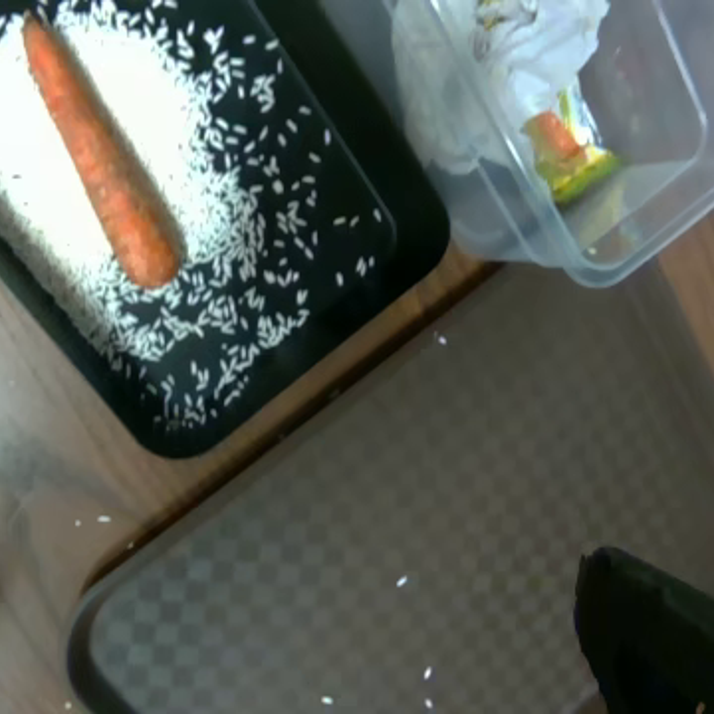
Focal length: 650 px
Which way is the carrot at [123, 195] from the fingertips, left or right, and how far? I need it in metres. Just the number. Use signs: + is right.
-0.064

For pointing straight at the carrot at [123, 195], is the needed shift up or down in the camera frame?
up

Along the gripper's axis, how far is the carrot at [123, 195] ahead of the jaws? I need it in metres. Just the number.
0.221

